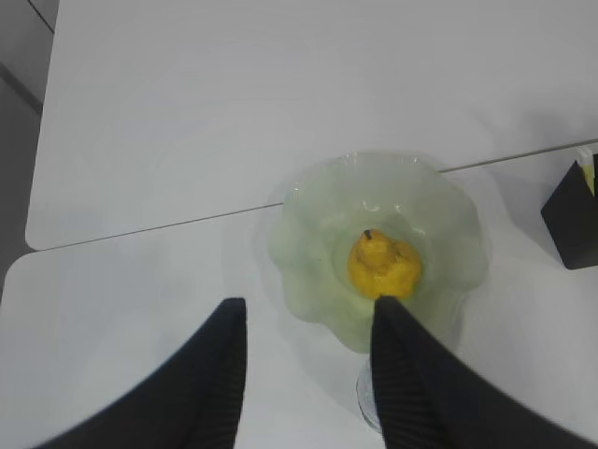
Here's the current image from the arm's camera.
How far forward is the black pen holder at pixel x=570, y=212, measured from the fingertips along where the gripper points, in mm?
Around 321 millimeters.
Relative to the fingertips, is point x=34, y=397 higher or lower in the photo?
Lower.
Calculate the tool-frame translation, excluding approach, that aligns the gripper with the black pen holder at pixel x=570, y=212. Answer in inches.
Right 10.2 inches and down 3.7 inches.
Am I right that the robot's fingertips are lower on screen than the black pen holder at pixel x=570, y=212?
Yes.
